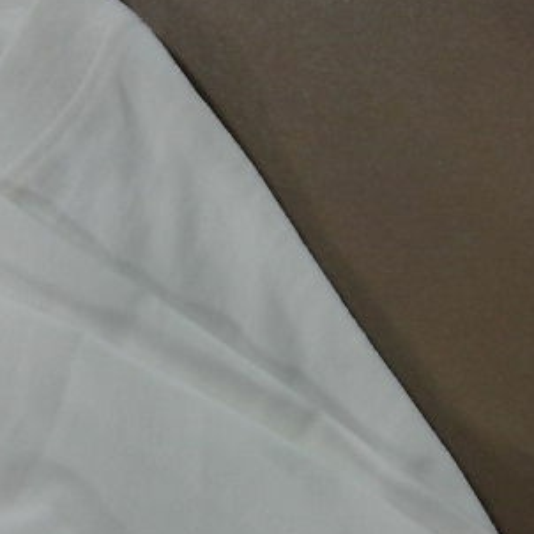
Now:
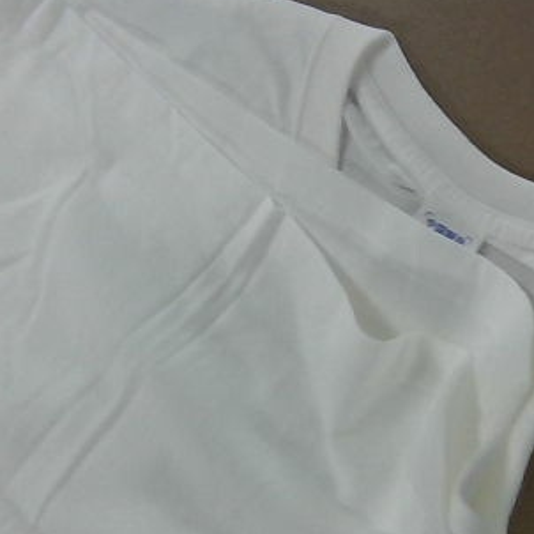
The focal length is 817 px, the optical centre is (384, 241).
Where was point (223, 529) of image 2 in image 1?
out of view
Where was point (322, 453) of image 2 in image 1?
out of view
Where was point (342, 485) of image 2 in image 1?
out of view
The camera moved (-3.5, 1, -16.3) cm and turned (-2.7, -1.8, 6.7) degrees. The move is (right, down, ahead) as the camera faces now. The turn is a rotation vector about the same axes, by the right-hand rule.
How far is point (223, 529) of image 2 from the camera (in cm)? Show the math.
Same point in image 1: out of view, so can't triangulate
Estimated depth ≈ 32.5 cm
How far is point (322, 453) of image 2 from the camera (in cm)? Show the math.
Same point in image 1: out of view, so can't triangulate
Estimated depth ≈ 31.2 cm
